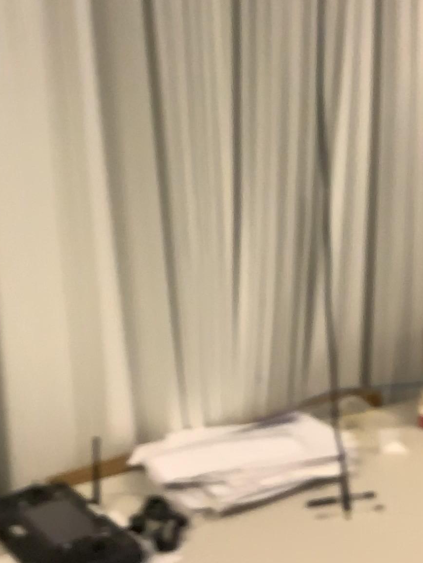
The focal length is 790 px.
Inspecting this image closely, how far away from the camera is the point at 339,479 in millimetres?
1466

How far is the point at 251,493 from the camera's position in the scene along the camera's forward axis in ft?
4.92

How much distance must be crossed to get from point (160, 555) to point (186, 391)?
640mm

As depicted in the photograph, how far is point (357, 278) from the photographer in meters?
2.12

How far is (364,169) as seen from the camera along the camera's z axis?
205 centimetres

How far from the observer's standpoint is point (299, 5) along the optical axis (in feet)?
6.07

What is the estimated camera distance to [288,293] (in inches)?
78.9

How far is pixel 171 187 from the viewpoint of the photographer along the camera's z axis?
1.79m

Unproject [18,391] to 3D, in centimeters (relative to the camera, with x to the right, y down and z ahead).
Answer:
(-42, 24, 172)

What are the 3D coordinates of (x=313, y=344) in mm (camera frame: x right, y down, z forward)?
(272, 167, 2092)

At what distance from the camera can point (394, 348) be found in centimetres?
225

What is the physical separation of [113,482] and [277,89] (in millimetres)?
969

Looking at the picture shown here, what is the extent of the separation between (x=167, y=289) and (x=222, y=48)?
563 millimetres

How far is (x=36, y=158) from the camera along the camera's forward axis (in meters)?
1.68

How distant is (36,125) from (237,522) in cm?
91

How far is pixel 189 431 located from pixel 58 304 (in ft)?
1.40

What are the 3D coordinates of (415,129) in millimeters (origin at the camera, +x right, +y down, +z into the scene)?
(552, -411, 2117)
